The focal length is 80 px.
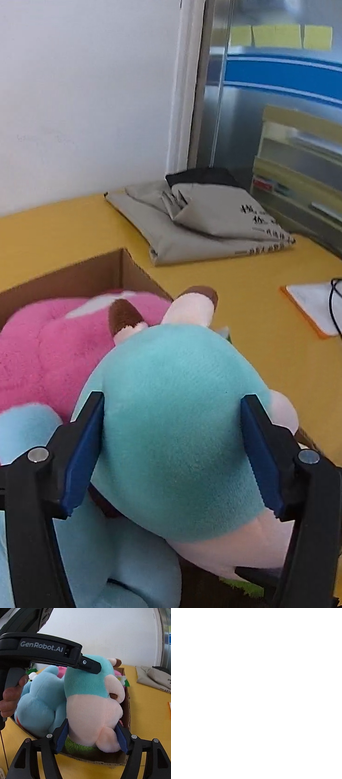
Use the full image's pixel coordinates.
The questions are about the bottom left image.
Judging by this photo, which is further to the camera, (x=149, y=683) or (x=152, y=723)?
(x=149, y=683)

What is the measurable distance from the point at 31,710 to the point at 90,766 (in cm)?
17.2

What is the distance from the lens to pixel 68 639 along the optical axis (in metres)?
0.74

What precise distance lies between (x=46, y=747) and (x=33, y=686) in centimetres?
17.0

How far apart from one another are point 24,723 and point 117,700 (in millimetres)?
194

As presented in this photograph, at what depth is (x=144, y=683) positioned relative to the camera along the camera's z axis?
351 millimetres

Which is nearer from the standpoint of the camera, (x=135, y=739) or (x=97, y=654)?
(x=135, y=739)

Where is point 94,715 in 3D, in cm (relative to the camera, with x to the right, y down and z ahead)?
(1.2, 2.8, 9.6)

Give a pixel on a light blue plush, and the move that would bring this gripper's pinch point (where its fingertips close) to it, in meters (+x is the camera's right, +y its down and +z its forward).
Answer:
(39, 702), offset (-0.110, -0.027, 0.030)

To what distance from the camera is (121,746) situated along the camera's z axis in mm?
68

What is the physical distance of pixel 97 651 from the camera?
73.2cm

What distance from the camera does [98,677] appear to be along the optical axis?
11.1cm

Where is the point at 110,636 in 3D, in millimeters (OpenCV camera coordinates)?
(219, -541, 595)

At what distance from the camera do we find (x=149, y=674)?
0.35m

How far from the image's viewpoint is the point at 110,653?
2.275 feet

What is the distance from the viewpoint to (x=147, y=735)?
145mm

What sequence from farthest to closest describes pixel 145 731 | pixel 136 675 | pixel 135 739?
1. pixel 136 675
2. pixel 145 731
3. pixel 135 739

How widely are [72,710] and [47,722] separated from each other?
0.09 m
